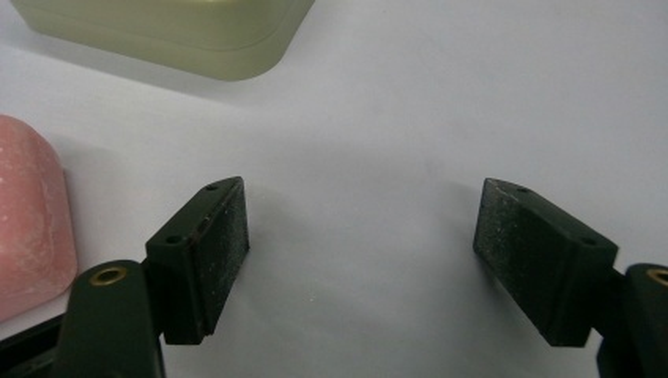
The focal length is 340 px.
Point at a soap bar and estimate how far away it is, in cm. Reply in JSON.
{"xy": [27, 213], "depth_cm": 8.4}
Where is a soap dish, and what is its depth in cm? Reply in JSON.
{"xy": [181, 30], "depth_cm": 12.0}
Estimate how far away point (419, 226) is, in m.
0.11
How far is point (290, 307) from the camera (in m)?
0.10
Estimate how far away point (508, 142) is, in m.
0.12
